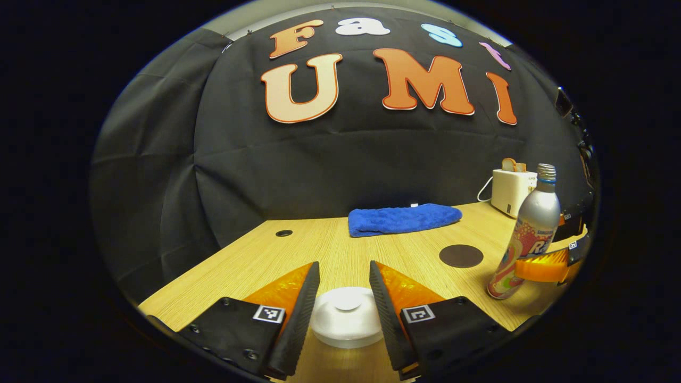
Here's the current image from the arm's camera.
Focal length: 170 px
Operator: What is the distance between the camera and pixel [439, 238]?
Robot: About 34.4 centimeters.
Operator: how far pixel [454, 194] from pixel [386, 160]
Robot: About 30.7 centimeters.
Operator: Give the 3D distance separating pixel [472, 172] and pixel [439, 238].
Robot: About 37.6 centimeters.
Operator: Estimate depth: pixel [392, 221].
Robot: About 45.2 centimeters.
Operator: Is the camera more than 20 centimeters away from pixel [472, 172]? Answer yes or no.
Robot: Yes.
